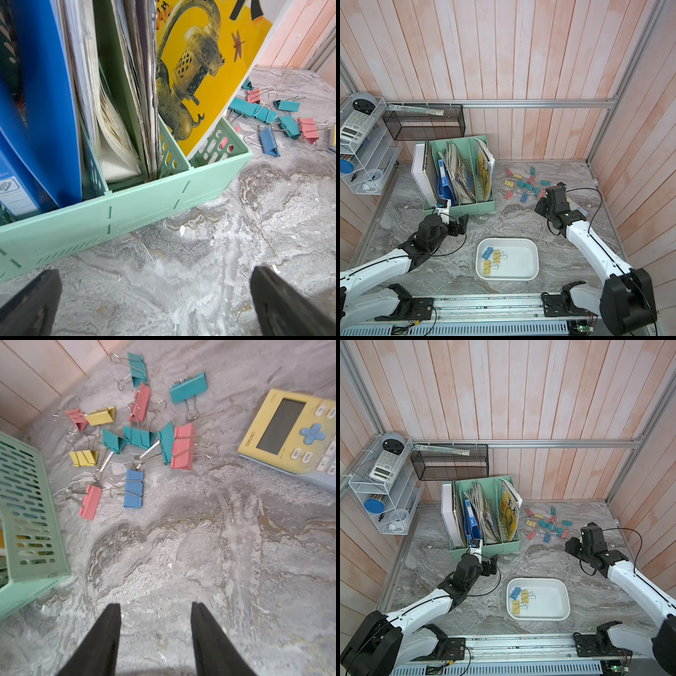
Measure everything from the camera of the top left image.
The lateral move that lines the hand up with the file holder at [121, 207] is 3 cm to the left.
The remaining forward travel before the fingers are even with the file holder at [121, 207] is 8 cm.
